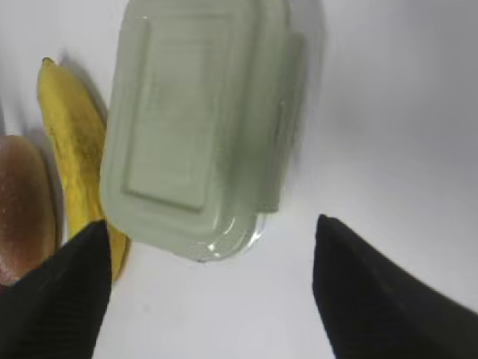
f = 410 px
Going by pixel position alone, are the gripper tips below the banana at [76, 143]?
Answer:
Yes.
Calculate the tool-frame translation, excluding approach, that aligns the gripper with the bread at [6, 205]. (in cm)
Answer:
The sideways and vertical offset from the gripper's axis to the bread at [6, 205] is 14.0 cm left and 7.3 cm down.
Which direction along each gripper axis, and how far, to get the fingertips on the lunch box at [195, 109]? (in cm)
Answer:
About 0.6 cm left, 1.4 cm up and 9.0 cm forward.
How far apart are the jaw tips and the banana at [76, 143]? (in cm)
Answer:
Roughly 18.1 cm.
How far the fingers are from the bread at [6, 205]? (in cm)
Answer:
roughly 21.9 cm
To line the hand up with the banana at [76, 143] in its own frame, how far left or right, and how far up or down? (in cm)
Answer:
To line the gripper up with the banana at [76, 143] in its own frame, it should move 8.7 cm left and 2.9 cm down.
